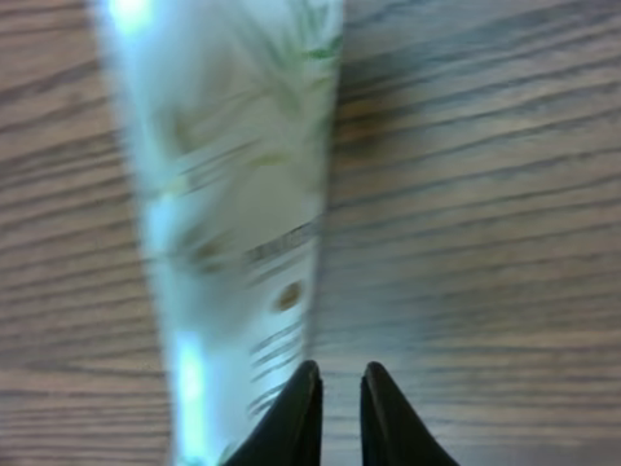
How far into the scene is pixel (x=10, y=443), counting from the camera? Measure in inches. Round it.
8 in.

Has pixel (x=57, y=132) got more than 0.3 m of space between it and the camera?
No.

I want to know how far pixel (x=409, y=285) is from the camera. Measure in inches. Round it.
6 in.

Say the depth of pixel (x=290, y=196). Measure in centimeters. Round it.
14 cm.

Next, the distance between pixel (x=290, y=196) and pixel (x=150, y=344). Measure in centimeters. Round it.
9 cm.

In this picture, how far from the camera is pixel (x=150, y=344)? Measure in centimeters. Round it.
17 cm.

